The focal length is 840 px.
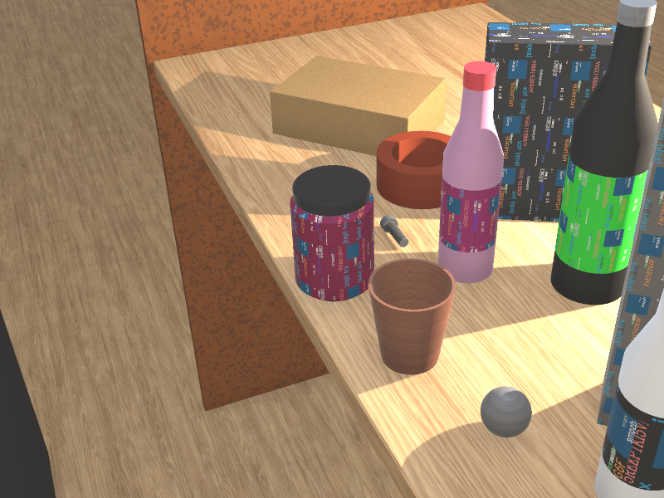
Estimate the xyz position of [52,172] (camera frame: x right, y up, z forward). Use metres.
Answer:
(-0.934, 0.257, 2.812)

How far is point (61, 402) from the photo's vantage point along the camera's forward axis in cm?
193.3

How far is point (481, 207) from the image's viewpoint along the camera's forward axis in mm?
840

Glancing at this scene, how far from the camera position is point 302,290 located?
0.881 m

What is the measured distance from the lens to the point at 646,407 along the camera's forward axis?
22.80 inches

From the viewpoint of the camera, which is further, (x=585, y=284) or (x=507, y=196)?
(x=507, y=196)

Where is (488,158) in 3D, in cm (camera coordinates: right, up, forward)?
(15.1, 8.8, 81.3)

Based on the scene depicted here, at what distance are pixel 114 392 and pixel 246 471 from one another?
0.404 metres

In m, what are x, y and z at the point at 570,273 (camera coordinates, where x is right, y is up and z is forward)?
(0.241, -0.025, 0.850)

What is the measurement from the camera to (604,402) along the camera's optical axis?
71.0 cm

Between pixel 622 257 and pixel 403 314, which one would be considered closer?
pixel 403 314

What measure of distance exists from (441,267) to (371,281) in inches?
2.69

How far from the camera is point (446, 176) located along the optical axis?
838 mm

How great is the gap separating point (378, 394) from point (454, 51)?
2.664 feet

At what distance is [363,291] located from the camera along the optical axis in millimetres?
877

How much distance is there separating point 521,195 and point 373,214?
0.219 m

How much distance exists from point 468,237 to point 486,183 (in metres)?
0.065

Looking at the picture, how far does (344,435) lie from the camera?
1824mm

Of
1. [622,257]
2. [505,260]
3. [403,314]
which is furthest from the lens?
[505,260]

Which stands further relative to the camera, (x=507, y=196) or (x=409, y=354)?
(x=507, y=196)

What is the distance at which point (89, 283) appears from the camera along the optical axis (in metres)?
2.301

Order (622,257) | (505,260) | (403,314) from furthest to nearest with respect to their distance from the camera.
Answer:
(505,260), (622,257), (403,314)

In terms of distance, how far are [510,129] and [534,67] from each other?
0.076m
